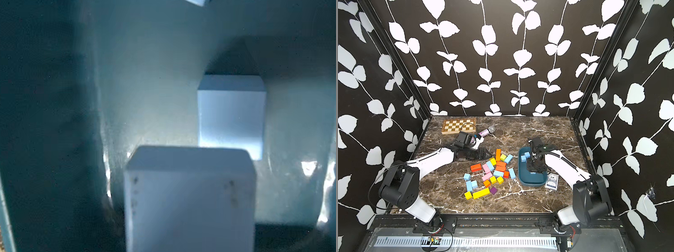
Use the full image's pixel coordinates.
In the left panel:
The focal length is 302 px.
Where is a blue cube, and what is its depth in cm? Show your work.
Pixel: (231, 115)
Edge pixels: (198, 116), (265, 118)
Span in the image = √((265 - 198)² + (118 - 116)²) = 67 px
True span ≈ 2.9 cm
Distance from the camera = focal length · true span / span in the image = 302 · 2.9 / 67 = 13.1 cm
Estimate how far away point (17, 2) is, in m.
0.119
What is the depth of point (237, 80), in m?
0.145
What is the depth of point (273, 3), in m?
0.145
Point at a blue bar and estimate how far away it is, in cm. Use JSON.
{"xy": [190, 221], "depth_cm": 6.9}
